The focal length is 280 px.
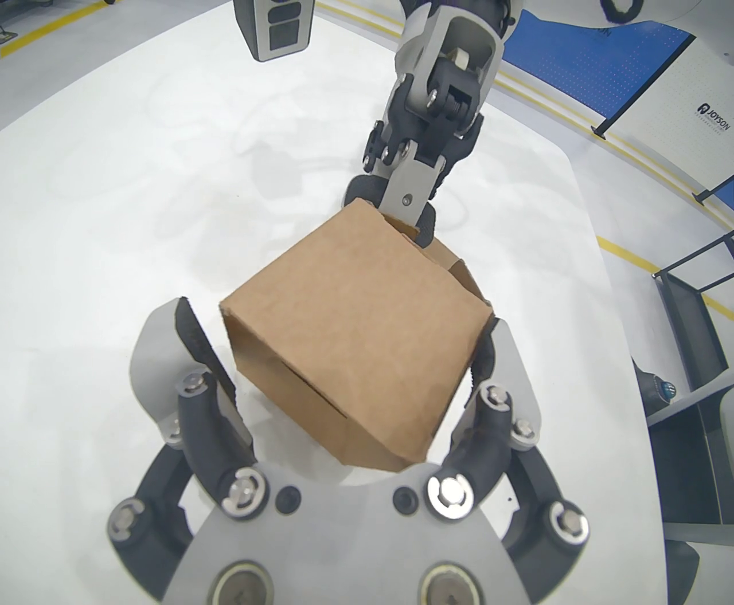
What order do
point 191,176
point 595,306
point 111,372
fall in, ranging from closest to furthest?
point 111,372 < point 191,176 < point 595,306

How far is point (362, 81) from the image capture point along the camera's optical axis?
348 millimetres

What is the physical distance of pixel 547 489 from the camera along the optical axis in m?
0.068

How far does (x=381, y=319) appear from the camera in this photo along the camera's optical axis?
100mm

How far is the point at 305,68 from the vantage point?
0.320 m

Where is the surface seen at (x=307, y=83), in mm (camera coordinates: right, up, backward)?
(-50, 259, -306)

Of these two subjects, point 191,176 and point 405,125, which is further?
point 191,176

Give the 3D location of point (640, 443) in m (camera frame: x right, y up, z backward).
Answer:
(0.254, -0.119, -0.219)

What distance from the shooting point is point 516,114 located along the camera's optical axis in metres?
2.009

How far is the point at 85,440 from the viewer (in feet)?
0.381

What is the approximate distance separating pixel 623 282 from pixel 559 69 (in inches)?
78.93

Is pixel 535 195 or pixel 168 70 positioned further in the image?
pixel 535 195

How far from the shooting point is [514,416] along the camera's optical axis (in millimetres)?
79

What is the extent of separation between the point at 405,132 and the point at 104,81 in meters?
0.283

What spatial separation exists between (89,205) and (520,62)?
10.630 ft

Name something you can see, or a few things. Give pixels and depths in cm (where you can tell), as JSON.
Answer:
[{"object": "white board", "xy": [688, 85]}, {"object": "blue dotted panel", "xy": [596, 62], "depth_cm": 196.4}]

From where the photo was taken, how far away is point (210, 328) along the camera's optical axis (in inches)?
6.16

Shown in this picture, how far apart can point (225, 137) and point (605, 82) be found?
3380 mm
